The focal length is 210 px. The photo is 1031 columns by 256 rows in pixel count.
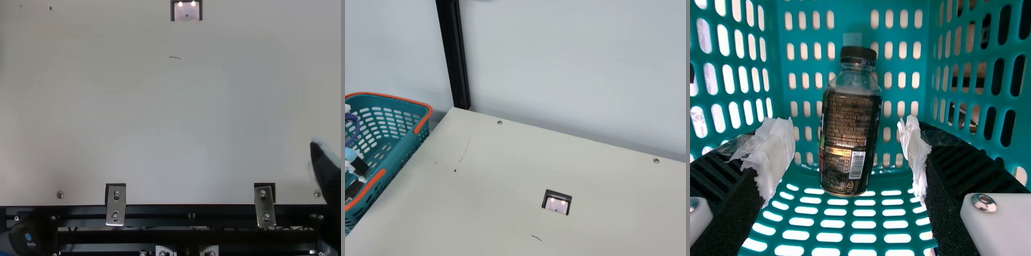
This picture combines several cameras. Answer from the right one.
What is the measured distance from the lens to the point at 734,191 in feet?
0.26

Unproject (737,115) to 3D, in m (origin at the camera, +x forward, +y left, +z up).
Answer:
(0.204, 0.122, 0.009)

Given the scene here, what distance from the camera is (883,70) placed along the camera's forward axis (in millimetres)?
272

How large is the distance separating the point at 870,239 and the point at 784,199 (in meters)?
0.12

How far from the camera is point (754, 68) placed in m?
0.23

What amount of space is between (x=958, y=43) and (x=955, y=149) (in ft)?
0.46

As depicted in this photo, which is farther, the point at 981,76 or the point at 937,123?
the point at 937,123

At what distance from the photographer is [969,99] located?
17.9 centimetres

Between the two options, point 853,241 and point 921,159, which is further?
point 853,241

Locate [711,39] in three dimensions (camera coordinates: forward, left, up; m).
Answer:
(0.174, 0.125, 0.072)

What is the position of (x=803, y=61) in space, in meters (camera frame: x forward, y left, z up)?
(0.274, 0.076, 0.083)

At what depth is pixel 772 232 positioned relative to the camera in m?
0.21

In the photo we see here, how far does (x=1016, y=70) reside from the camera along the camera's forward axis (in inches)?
5.22

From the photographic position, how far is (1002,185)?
7.7 cm

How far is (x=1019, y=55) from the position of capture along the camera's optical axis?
0.421ft

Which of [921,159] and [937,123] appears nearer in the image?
[921,159]

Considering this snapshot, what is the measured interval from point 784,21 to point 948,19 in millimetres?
196

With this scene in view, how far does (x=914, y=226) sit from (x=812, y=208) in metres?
0.12

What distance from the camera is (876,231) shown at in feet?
0.71

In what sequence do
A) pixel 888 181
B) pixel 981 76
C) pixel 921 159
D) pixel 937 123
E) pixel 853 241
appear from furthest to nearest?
pixel 888 181 > pixel 937 123 > pixel 853 241 > pixel 981 76 > pixel 921 159

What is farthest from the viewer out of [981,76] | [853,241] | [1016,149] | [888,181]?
[888,181]

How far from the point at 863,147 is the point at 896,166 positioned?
0.10 meters

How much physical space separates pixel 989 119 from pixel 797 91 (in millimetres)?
227
